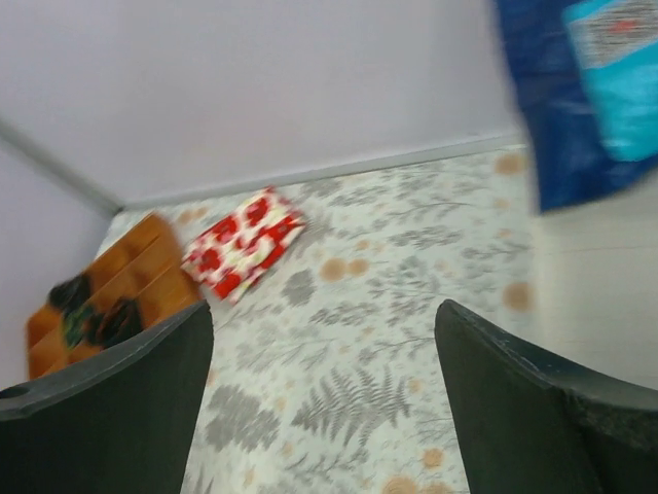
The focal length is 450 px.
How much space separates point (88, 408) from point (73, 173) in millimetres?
1043

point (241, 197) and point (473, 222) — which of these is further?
point (241, 197)

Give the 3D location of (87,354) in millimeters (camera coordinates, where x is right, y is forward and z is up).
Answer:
(-411, 748, -183)

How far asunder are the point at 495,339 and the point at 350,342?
0.502m

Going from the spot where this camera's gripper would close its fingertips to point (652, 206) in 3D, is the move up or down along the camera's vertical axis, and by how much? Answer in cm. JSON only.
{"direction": "up", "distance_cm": 5.7}

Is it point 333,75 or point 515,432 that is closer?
point 515,432

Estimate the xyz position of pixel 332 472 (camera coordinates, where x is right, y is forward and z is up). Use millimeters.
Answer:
(4, 516, -265)

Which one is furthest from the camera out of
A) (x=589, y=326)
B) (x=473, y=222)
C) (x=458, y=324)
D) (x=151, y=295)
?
(x=151, y=295)

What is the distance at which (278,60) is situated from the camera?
61.6 cm

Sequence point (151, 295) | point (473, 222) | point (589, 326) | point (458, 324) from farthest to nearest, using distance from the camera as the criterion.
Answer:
point (151, 295)
point (473, 222)
point (589, 326)
point (458, 324)

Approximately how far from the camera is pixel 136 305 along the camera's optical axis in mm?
731

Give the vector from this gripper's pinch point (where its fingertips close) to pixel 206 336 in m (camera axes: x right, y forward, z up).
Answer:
(-0.036, -0.013, -0.007)

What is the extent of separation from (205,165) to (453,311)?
2.621 ft

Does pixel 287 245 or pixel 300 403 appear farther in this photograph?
pixel 287 245

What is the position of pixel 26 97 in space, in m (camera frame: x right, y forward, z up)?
(-0.531, 0.770, 0.262)

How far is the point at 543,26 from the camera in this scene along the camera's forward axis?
0.665 ft

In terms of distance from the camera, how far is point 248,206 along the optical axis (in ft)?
2.554

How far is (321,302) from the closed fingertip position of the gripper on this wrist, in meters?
0.502

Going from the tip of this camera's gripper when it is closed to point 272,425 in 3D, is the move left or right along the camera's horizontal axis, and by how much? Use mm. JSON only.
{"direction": "left", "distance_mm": 72}

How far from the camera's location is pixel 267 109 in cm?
70.2

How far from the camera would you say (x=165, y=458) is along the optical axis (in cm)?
10.3

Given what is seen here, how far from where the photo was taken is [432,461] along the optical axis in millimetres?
477

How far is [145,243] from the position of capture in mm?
887

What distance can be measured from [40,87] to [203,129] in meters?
0.279

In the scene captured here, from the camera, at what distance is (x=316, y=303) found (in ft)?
2.136

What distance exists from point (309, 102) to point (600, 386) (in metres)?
0.650
